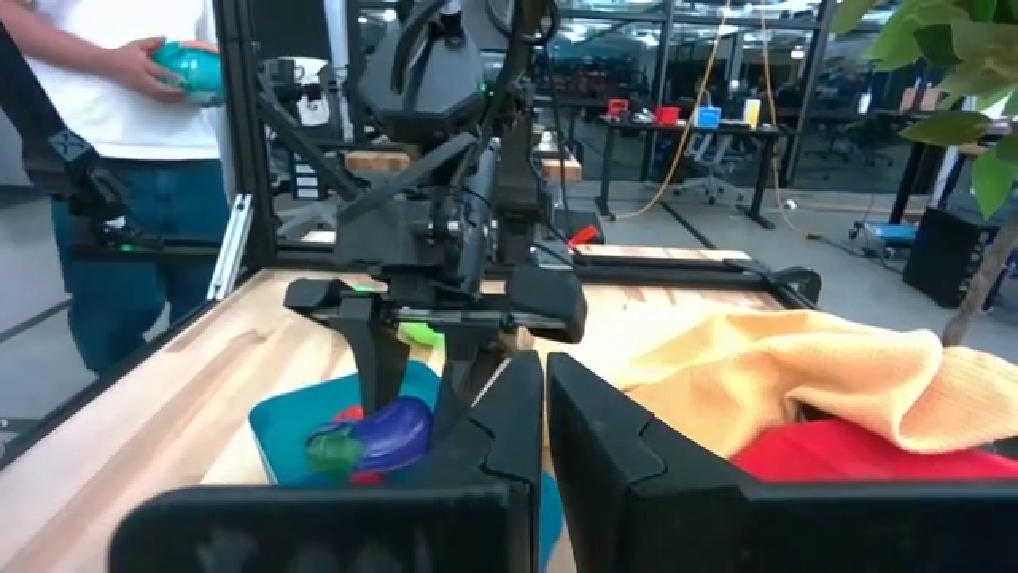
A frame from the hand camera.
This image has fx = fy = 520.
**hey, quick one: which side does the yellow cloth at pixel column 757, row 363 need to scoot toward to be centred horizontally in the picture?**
Left.

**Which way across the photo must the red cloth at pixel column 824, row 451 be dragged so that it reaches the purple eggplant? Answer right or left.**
Left.

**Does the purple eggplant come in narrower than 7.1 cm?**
Yes.

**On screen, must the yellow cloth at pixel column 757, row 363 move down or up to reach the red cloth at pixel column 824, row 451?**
Down.

